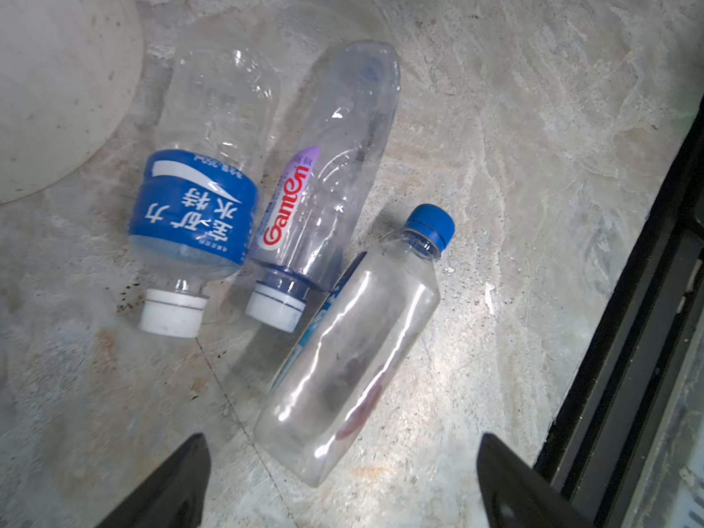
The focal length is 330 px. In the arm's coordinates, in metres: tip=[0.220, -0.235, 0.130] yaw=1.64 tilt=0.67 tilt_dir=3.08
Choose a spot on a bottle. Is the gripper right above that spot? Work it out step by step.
Bottle: at (357, 339)
Going straight down, the gripper lands at: (324, 396)
Error right in the image ~ 0.018 m
Error up in the image ~ 0.027 m
Image right, in the arm's axes = (cos(yaw), sin(yaw)) = (cos(1.64), sin(1.64)) = (-0.069, 0.998)
Image up, in the arm's axes = (-sin(yaw), cos(yaw)) = (-0.998, -0.069)
Move = error right * image right + error up * image up = 0.018 * (-0.069, 0.998) + 0.027 * (-0.998, -0.069) = (-0.028, 0.016) m
Goal = tip + move = (0.220, -0.235) + (-0.028, 0.016) = (0.192, -0.219) m
Distance to move = sqrt((-0.028)**2 + 0.016**2) = 0.032 m
Lined up (within 0.02 m)? 0.032 >= 0.02, so no
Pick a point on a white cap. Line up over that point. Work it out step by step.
White cap: at (171, 315)
Going straight down, the gripper lands at: (324, 396)
Error right in the image ~ -0.080 m
Error up in the image ~ 0.039 m
Image right, in the arm's axes = (cos(yaw), sin(yaw)) = (cos(1.64), sin(1.64)) = (-0.069, 0.998)
Image up, in the arm's axes = (-sin(yaw), cos(yaw)) = (-0.998, -0.069)
Move = error right * image right + error up * image up = -0.080 * (-0.069, 0.998) + 0.039 * (-0.998, -0.069) = (-0.033, -0.083) m
Goal = tip + move = (0.220, -0.235) + (-0.033, -0.083) = (0.187, -0.318) m
Distance to move = sqrt((-0.033)**2 + (-0.083)**2) = 0.089 m
Lined up already (within 0.02 m)? 0.089 >= 0.02, so no
